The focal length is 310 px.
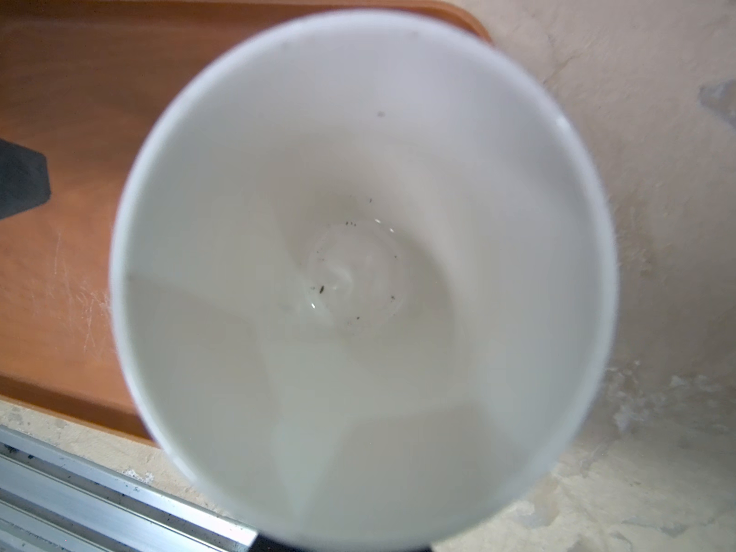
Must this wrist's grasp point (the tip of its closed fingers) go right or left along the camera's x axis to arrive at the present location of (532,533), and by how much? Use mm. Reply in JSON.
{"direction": "right", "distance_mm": 90}

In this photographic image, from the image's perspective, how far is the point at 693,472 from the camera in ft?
0.508

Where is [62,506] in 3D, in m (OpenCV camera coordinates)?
(-0.202, 0.142, 0.187)

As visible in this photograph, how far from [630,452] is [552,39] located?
181mm

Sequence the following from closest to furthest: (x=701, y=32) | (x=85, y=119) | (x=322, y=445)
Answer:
1. (x=322, y=445)
2. (x=701, y=32)
3. (x=85, y=119)

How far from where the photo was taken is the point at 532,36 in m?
0.149

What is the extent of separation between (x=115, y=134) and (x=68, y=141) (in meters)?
0.033

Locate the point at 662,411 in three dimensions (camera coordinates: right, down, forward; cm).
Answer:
(13.1, 5.7, 15.4)

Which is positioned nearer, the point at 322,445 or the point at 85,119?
the point at 322,445

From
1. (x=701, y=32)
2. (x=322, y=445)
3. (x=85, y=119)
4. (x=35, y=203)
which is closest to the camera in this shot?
(x=322, y=445)

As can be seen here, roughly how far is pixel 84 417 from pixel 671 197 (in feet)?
1.048

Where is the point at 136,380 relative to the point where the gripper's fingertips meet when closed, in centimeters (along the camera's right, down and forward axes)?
(-2.8, -3.3, -4.6)

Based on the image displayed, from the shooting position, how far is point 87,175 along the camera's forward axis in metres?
0.168

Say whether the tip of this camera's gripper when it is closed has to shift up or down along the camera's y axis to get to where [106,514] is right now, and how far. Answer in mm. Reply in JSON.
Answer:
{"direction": "down", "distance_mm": 93}

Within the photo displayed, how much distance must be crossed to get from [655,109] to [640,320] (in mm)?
87

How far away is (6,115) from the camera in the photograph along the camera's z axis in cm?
17.1

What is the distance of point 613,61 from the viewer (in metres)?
0.148

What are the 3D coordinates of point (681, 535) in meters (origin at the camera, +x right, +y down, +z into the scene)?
(0.140, 0.110, 0.157)

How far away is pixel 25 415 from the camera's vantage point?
18.6 cm

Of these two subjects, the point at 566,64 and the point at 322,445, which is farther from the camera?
the point at 566,64

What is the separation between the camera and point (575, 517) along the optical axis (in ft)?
0.524

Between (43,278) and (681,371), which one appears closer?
(681,371)

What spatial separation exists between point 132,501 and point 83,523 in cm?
4.3

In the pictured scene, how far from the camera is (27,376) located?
0.586 ft

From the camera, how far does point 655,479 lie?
15.6 centimetres

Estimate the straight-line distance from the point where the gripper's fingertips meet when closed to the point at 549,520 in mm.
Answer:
132
